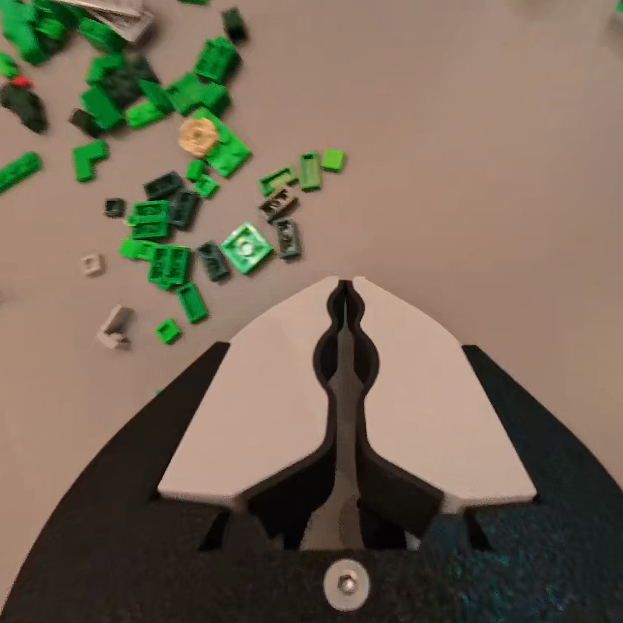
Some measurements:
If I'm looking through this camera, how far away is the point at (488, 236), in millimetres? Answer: 146 millimetres
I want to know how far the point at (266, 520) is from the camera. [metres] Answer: 0.069 metres
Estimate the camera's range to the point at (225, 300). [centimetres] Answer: 16.8 centimetres
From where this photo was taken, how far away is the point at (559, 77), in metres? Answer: 0.147 metres
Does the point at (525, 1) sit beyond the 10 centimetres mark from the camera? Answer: Yes
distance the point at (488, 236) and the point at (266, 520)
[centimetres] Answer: 12.5 centimetres
